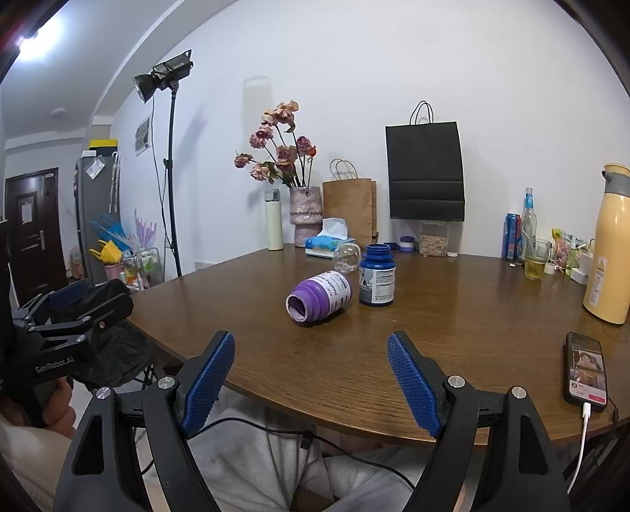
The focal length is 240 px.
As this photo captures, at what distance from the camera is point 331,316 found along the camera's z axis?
37.4cm

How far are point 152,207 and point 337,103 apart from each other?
1.648 m

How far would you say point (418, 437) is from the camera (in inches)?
5.64

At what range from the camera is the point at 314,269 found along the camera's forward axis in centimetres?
64.2

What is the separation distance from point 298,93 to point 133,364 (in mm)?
1380

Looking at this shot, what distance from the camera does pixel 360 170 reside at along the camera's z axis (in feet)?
2.864

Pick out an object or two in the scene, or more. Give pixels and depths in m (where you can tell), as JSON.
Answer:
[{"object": "table", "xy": [453, 335], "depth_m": 0.283}, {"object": "black smartphone", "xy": [586, 370]}, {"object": "blue bottle", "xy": [377, 276], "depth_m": 0.380}, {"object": "cup", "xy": [346, 258], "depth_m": 0.579}]

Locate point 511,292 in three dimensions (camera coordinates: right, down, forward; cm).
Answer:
(43.4, 5.4, 39.0)

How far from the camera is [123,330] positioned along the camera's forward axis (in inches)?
36.23

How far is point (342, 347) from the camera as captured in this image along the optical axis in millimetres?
288

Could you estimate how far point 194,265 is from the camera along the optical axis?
151.1 centimetres

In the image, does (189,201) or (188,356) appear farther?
(189,201)

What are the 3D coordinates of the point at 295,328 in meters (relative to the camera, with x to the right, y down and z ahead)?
(-0.023, 0.088, 0.343)

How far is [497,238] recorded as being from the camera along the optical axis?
27.19 inches

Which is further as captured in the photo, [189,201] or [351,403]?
[189,201]

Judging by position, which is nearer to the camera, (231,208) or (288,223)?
(288,223)

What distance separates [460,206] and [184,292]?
0.790 meters

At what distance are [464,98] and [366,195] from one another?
56.9cm
